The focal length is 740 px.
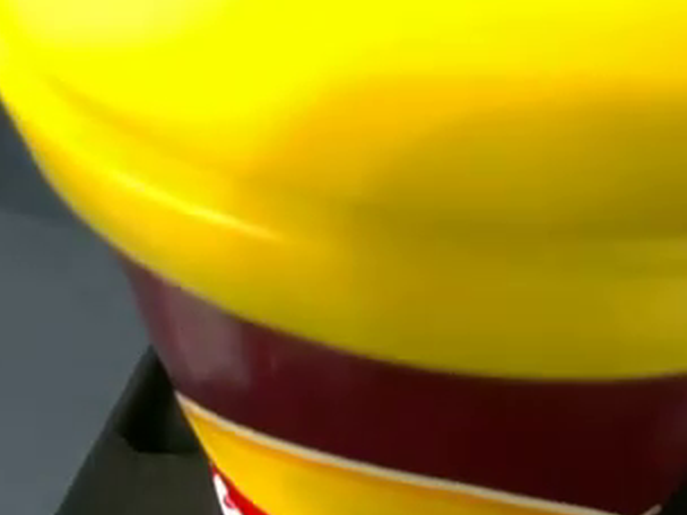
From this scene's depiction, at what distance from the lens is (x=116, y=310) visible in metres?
0.277

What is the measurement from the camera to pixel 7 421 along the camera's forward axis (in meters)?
0.246

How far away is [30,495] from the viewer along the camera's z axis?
0.755 feet

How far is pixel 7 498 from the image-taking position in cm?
23.0

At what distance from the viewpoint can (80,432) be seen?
0.244 m

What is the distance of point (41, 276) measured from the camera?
285mm

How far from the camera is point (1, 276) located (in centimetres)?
28.5
